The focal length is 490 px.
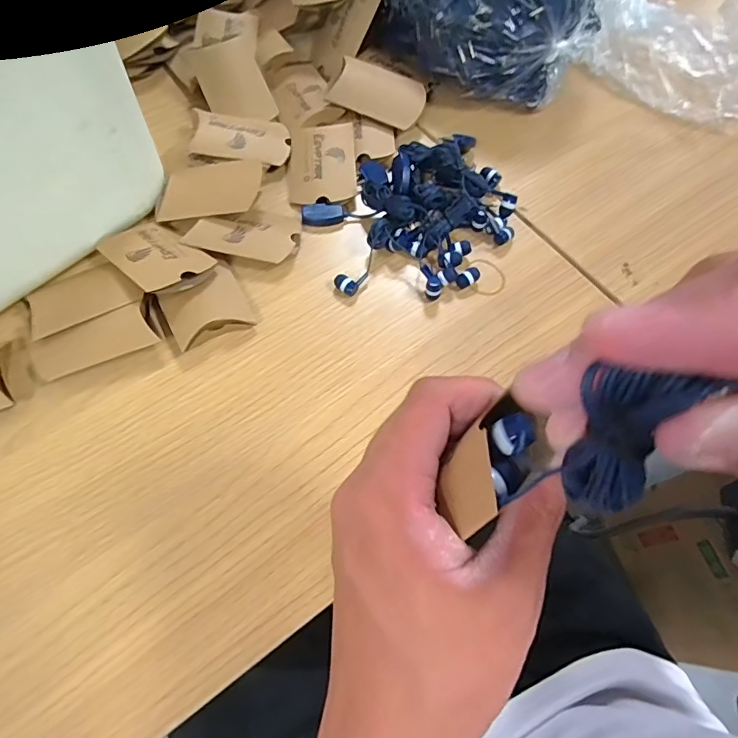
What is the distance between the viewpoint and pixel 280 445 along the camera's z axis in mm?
327

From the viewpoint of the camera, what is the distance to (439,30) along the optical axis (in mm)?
447

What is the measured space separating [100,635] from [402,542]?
0.739 feet

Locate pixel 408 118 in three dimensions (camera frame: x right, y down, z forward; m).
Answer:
(0.037, -0.231, 0.452)

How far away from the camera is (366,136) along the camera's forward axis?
448 millimetres

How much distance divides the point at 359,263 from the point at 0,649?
0.336 meters

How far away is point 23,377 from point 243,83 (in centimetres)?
33.1

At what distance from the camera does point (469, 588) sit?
0.150 meters

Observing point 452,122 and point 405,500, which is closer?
point 405,500

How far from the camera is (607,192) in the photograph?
0.435m

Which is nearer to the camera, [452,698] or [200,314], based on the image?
[452,698]

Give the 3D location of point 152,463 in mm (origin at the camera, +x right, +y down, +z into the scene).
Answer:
(-141, 62, 320)

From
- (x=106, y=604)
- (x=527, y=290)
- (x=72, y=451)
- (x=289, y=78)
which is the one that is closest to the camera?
(x=106, y=604)

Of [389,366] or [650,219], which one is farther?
[650,219]

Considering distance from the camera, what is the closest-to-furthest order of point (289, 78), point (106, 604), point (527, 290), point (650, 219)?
point (106, 604) → point (527, 290) → point (650, 219) → point (289, 78)

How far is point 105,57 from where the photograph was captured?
316 mm

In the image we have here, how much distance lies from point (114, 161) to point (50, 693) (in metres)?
0.334

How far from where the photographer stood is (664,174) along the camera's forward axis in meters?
0.454

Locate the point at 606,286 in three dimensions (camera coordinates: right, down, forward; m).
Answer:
(0.186, -0.065, 0.385)

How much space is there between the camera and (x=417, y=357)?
0.357 m

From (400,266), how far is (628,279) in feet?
0.593

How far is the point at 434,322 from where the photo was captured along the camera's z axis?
0.370 metres

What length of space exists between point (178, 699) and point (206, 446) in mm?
141
